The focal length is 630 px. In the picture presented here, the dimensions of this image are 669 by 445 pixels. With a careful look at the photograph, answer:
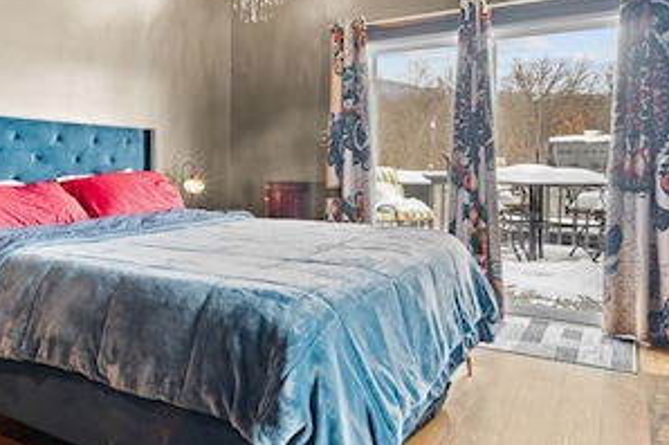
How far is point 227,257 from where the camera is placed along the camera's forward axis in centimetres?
241

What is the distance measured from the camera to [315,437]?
5.44 ft

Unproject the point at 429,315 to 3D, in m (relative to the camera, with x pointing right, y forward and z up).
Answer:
(0.32, 2.47, -0.33)

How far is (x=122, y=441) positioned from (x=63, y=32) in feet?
9.24

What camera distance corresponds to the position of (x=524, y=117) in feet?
16.3

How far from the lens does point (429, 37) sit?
489 centimetres

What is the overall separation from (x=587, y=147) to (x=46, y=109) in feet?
12.4

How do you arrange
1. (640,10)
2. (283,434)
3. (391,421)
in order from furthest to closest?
1. (640,10)
2. (391,421)
3. (283,434)

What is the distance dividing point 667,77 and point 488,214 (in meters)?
1.32

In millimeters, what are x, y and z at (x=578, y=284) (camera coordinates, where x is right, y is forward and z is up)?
(1795, 5419, -439)

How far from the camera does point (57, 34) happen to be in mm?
3692

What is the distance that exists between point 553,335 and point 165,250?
2.85 meters

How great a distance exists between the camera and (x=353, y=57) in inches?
193

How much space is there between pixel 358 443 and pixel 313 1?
162 inches

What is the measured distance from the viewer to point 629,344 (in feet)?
14.3

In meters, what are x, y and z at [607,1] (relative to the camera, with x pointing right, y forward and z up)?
(1.72, 4.43, 1.47)

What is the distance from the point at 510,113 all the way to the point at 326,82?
1.40 metres

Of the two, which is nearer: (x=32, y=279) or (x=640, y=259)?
(x=32, y=279)

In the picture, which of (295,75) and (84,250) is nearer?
(84,250)

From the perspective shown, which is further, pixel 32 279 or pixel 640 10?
pixel 640 10

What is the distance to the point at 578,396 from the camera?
3.41 m

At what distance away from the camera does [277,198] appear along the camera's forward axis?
16.6 ft

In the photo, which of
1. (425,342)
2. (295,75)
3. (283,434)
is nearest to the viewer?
(283,434)
